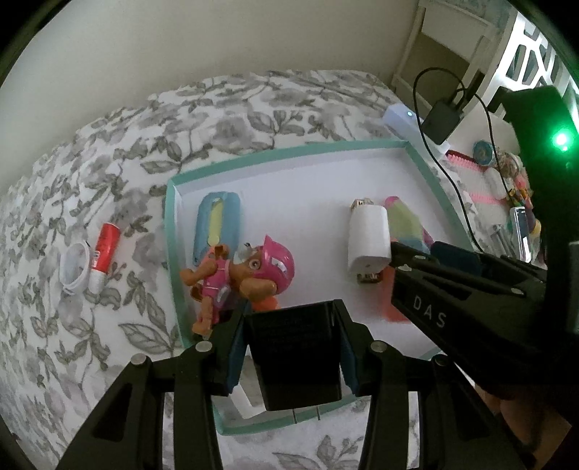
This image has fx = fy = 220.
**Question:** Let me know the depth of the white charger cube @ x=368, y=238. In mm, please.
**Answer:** 147

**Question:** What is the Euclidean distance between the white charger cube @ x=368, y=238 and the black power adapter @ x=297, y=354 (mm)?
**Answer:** 93

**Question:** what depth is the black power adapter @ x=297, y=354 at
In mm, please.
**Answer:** 90

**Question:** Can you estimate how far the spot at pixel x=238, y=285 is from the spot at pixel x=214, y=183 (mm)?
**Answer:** 128

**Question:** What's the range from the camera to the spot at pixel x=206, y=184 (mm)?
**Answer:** 210

